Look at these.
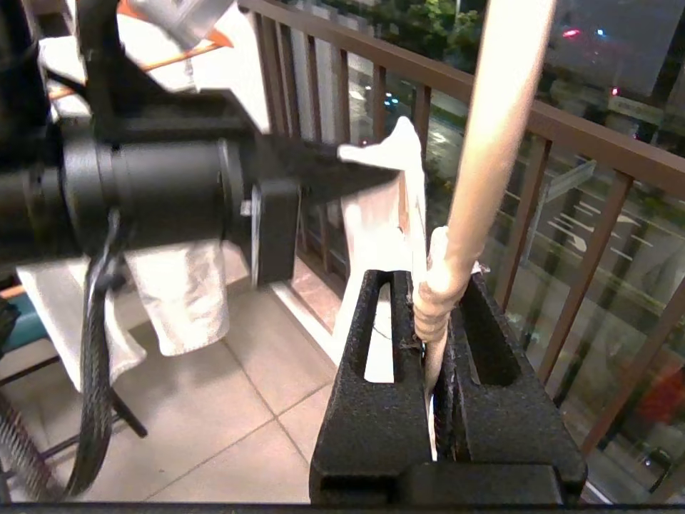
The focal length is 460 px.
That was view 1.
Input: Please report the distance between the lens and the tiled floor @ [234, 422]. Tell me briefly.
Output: About 1.49 metres.
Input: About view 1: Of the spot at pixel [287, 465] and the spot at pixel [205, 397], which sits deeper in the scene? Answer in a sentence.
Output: The spot at pixel [205, 397] is further away.
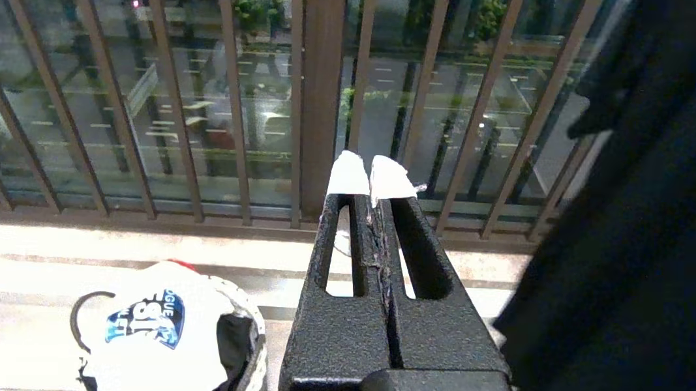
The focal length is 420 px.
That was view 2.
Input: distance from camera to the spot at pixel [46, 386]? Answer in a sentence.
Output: The depth is 1.08 metres.
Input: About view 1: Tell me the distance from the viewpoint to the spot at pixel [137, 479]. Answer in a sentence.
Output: The camera is 1.41 metres from the spot at pixel [137, 479].
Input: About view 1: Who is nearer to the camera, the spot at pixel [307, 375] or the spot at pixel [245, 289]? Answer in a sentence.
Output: Pretty sure it's the spot at pixel [307, 375].
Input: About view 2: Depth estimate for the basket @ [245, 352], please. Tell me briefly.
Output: Around 0.81 metres.
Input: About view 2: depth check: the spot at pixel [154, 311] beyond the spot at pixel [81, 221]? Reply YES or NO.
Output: NO.
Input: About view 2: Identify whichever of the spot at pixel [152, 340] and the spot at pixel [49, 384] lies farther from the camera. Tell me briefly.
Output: Farther: the spot at pixel [49, 384]
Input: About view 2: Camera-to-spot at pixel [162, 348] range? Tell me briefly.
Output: Around 0.75 metres.
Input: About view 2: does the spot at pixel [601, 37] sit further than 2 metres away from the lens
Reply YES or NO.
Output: NO.
